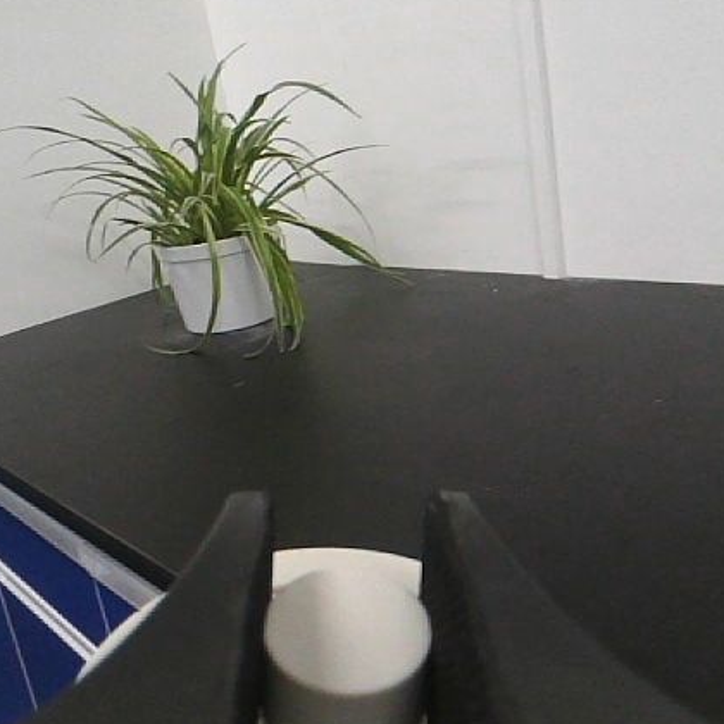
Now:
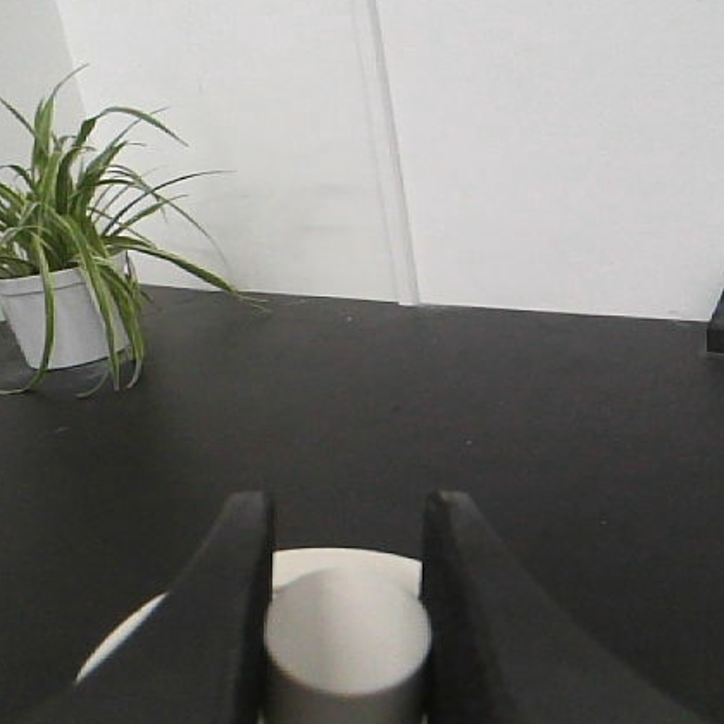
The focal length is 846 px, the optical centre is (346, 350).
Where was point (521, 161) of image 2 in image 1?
[687, 134]
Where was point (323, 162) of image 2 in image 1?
[473, 138]
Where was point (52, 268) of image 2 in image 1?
[217, 236]
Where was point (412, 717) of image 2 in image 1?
on the gripper
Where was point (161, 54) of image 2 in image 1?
[311, 34]
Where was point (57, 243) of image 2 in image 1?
[221, 214]
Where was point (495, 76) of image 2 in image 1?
[664, 50]
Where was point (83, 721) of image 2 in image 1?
on the gripper
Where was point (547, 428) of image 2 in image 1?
out of view
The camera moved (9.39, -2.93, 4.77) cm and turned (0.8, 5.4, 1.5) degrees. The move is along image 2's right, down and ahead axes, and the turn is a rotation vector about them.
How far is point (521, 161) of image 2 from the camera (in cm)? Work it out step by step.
In image 1: (687, 134)
Lens distortion: small
Corrected for the turn = (687, 134) rotated by (-0.8, -5.4, -1.5) degrees = (591, 146)
Parallax in x = 591 - 521 = 70 px
Pixels from centre = 591 - 346 = 245 px
Depth = (focal length * move right - pixels from centre * move ahead) / parallax = (846 * 9.39 - 245 * 4.77) / 70 = (7943.94 - 1168.65) / 70 = 6775.29 / 70 = 96.8 cm
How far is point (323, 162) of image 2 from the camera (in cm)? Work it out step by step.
In image 1: (473, 138)
Lens distortion: small
Corrected for the turn = (473, 138) rotated by (-0.8, -5.4, -1.5) degrees = (387, 150)
Parallax in x = 387 - 323 = 64 px
Pixels from centre = 387 - 346 = 41 px
Depth = (focal length * move right - pixels from centre * move ahead) / parallax = (846 * 9.39 - 41 * 4.77) / 64 = (7943.94 - 195.57) / 64 = 7748.37 / 64 = 121.1 cm
